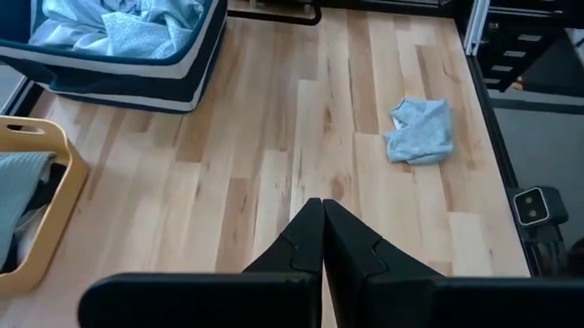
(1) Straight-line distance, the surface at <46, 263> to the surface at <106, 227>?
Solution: 7.1 cm
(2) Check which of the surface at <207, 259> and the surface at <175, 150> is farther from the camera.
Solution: The surface at <175, 150>
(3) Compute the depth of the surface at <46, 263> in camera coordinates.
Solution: 34.6 cm
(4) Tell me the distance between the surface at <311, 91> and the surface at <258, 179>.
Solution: 18.5 cm
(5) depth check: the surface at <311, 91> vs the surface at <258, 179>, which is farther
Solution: The surface at <311, 91>
